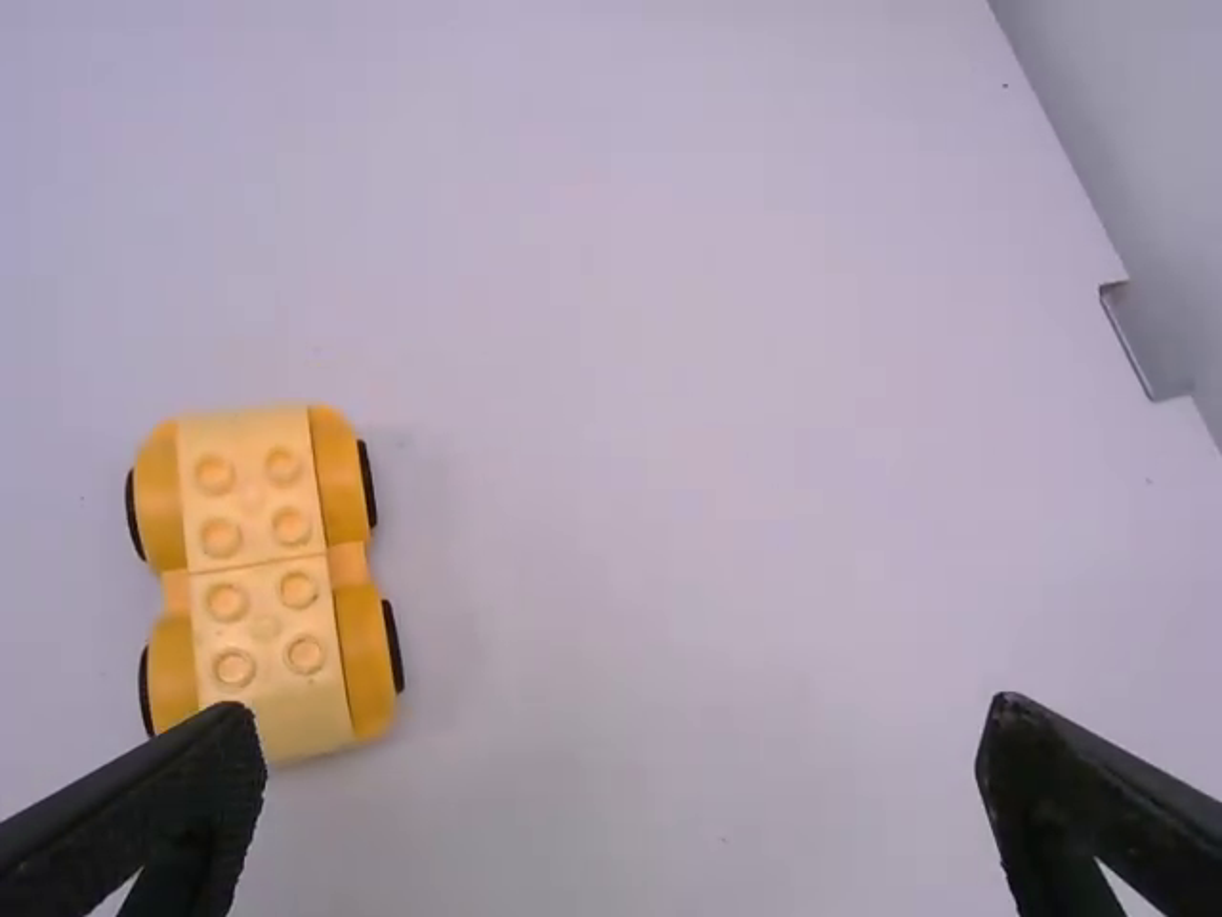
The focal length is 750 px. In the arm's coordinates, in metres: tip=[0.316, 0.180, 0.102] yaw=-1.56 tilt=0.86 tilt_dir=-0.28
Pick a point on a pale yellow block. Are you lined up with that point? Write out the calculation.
Pale yellow block: at (260, 619)
Spot straight below the gripper: (471, 746)
Offset right in the image ≈ -0.057 m
Offset up in the image ≈ 0.028 m
Image right, in the arm's axes = (cos(yaw), sin(yaw)) = (cos(-1.56), sin(-1.56)) = (0.011, -1.000)
Image up, in the arm's axes = (-sin(yaw), cos(yaw)) = (1.000, 0.011)
Move = offset right × image right + offset up × image up = -0.057 × (0.011, -1.000) + 0.028 × (1.000, 0.011) = (0.027, 0.057) m
Target = tip + move = (0.316, 0.180) + (0.027, 0.057) = (0.343, 0.237) m
Distance to move = √(0.027² + 0.057²) = 0.063 m
Lined up (within 0.02 m)? 0.063 ≥ 0.02, so no
